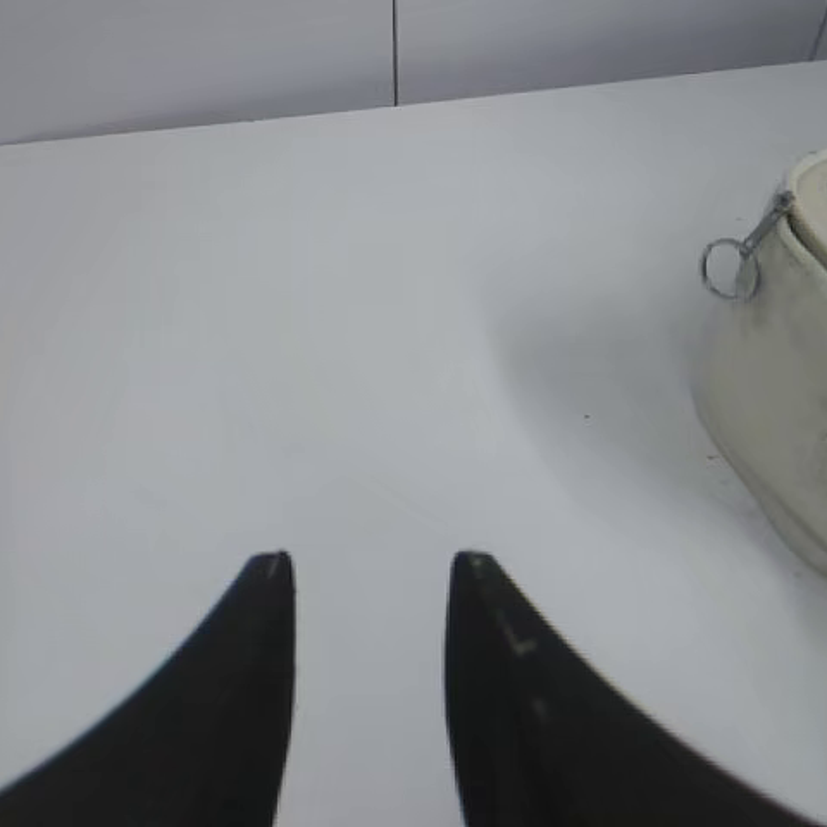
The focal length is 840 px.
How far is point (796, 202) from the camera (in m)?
0.353
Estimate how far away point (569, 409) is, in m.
0.464
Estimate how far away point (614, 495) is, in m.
0.424
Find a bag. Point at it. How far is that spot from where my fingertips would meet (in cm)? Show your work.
Where the fingertips would meet: pixel (367, 635), depth: about 12.0 cm
Bag: pixel (814, 397), depth: about 35.0 cm
Ahead = object depth - fingertip depth = 35.0 - 12.0 = 23.0 cm
Right of the fingertips: about 18.8 cm
Down from the fingertips: about -3.1 cm
Straight-line distance = sqrt(ahead^2 + right^2 + down^2) = sqrt(23.0^2 + 18.8^2 + (-3.1)^2) = 29.9 cm
